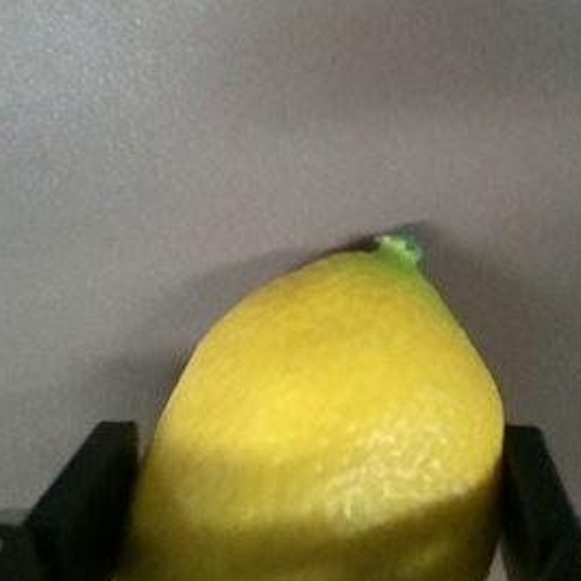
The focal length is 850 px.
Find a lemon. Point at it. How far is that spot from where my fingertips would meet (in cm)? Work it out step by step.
Where the fingertips would meet: at (317, 484), depth ≈ 16.4 cm
Lemon: at (312, 532), depth ≈ 12.0 cm
Forward = object depth − fingertip depth = 12.0 − 16.4 = -4.4 cm
Right of the fingertips ≈ 0.2 cm
Down from the fingertips ≈ -1.0 cm
Distance = √(forward² + right² + down²) = √((-4.4)² + 0.2² + (-1.0)²) = 4.5 cm
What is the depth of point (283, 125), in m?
0.172
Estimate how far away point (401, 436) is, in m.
0.127
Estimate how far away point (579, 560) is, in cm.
11.1
